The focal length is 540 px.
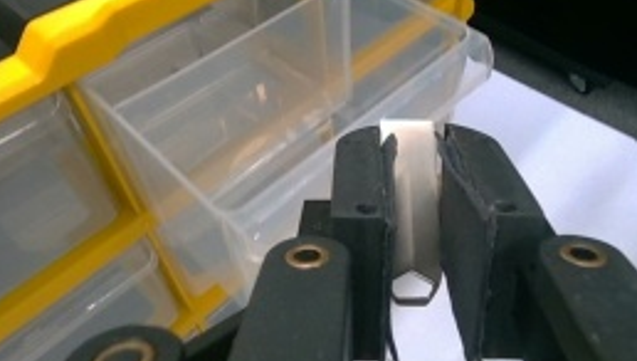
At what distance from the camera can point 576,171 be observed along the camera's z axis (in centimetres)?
51.2

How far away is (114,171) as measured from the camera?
22.7cm

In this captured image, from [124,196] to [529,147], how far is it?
0.425 meters

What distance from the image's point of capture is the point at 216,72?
0.679 ft

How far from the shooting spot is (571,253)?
70 mm

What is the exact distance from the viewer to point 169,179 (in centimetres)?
16.8

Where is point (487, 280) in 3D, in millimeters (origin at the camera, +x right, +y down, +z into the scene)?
(24, 14, 76)

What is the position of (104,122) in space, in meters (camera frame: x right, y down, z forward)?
(-0.075, -0.021, 0.194)

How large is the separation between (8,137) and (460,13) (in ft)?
0.919

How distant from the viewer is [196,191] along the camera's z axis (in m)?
0.155

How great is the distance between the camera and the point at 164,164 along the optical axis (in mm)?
161

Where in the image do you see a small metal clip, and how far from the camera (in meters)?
[408, 203], 0.092 meters

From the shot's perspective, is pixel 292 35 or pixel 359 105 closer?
pixel 292 35

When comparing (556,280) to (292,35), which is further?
(292,35)

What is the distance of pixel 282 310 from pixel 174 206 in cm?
13.6

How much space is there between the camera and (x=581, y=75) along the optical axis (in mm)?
1443

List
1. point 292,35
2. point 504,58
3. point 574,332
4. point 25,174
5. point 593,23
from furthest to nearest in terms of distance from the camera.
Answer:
point 504,58, point 593,23, point 292,35, point 25,174, point 574,332
